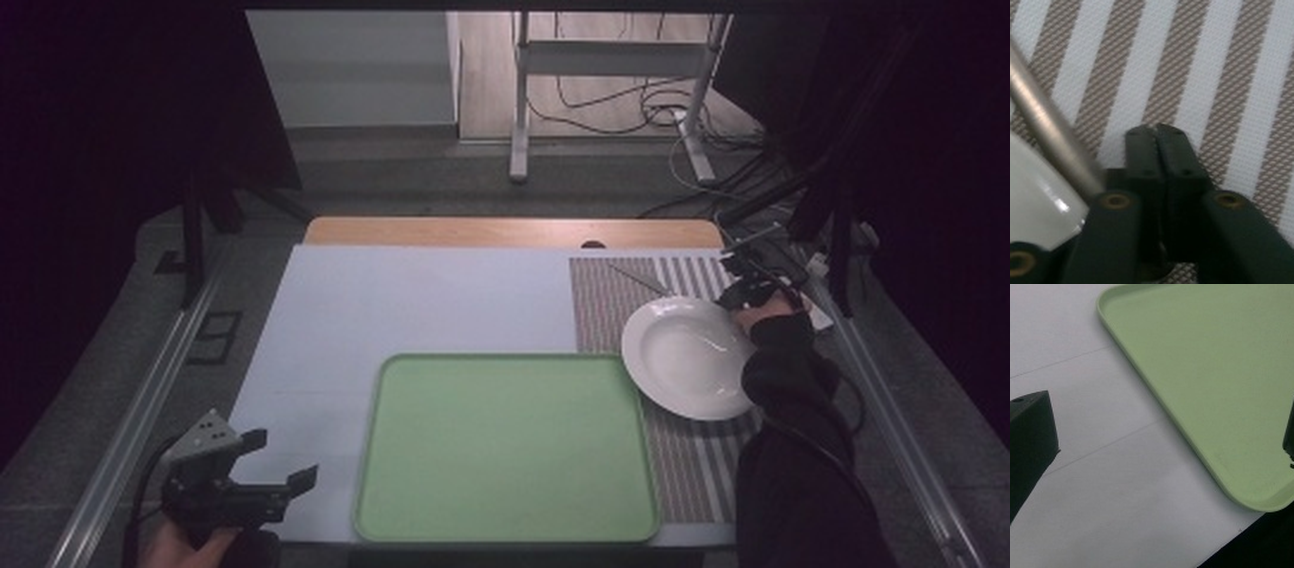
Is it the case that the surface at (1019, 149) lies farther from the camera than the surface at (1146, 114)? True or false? false
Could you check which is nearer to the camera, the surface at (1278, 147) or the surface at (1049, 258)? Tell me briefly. the surface at (1049, 258)
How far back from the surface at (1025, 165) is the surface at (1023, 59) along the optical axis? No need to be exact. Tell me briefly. Roughly 3 cm farther from the camera.
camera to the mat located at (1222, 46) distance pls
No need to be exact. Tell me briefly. 12 cm, roughly.
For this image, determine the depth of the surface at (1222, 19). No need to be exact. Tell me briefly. 12 cm.
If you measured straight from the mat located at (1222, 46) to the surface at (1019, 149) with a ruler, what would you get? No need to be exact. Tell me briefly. Around 8 cm, point to point.
